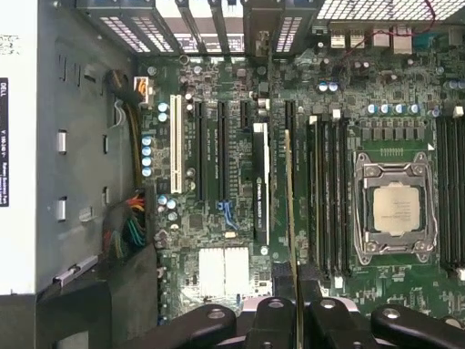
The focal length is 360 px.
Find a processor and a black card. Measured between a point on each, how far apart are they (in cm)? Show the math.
Processor: pixel (397, 209), depth ≈ 32.9 cm
Black card: pixel (259, 181), depth ≈ 26.1 cm
Gap across the image ≈ 12.8 cm
Depth gap = 32.9 - 26.1 = 6.8 cm
Straight-line distance = √(gap across the image² + depth gap²) = √(12.8² + 6.8²) = 14.5 cm
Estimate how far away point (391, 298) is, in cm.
33.3
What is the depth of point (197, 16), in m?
0.242
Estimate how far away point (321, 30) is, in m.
0.312
